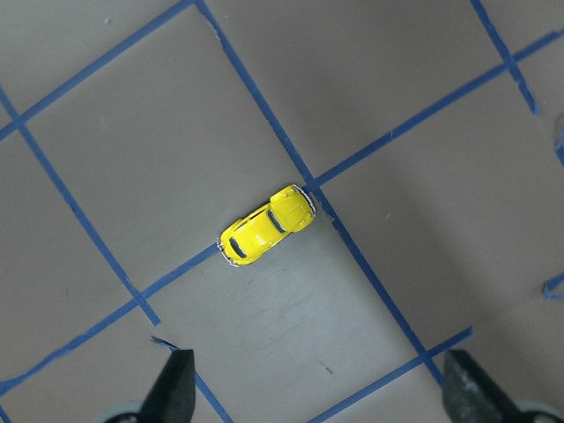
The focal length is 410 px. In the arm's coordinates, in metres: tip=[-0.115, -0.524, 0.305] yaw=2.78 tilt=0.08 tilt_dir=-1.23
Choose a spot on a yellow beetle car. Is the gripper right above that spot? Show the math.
Yellow beetle car: pixel (288, 211)
Going straight down, the gripper lands at: (311, 248)
Gap right in the picture ≈ -0.023 m
Gap up in the picture ≈ 0.044 m
Picture right, in the arm's axes = (cos(yaw), sin(yaw)) = (cos(2.78), sin(2.78)) = (-0.935, 0.354)
Picture up, in the arm's axes = (-sin(yaw), cos(yaw)) = (-0.354, -0.935)
Move = gap right · picture right + gap up · picture up = -0.023 · (-0.935, 0.354) + 0.044 · (-0.354, -0.935) = (0.006, -0.049) m
Target = tip + move = (-0.115, -0.524) + (0.006, -0.049) = (-0.109, -0.573) m
Length of the move = √(0.006² + (-0.049)²) = 0.049 m
Lined up (within 0.02 m)? 0.049 ≥ 0.02, so no
